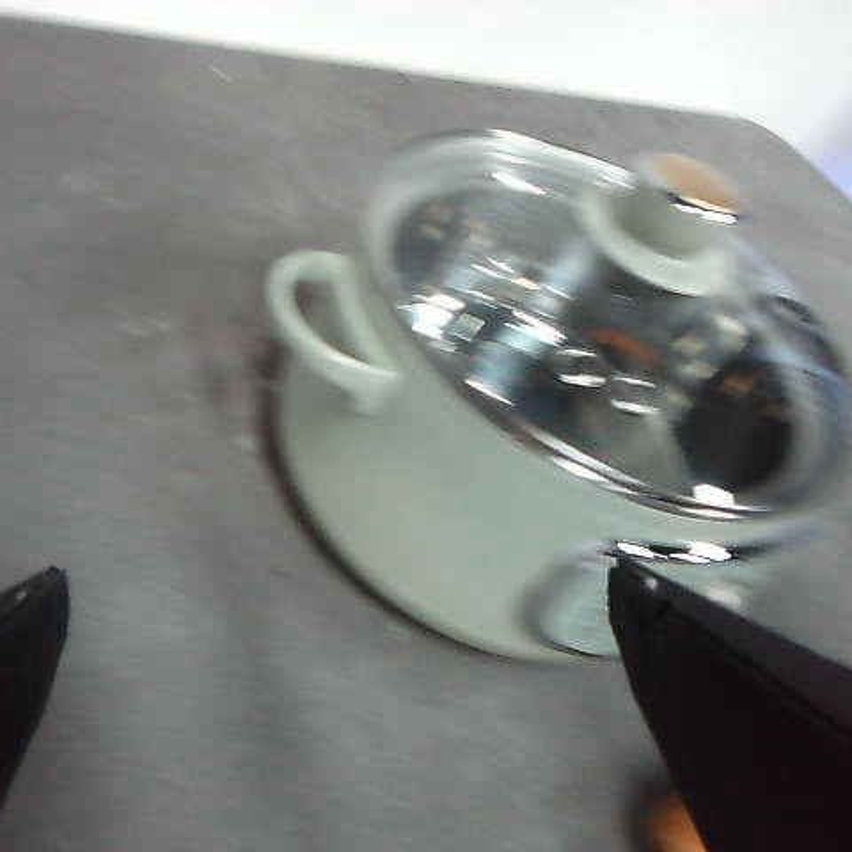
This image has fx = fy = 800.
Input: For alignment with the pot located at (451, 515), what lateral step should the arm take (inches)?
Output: 1.7 in to the right
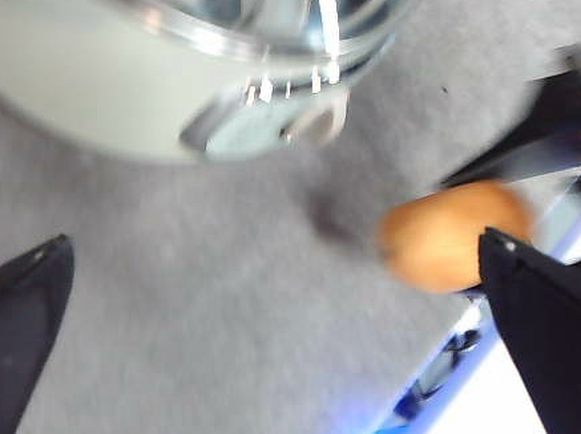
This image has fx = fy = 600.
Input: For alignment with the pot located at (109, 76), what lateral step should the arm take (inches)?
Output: 2.6 in to the left
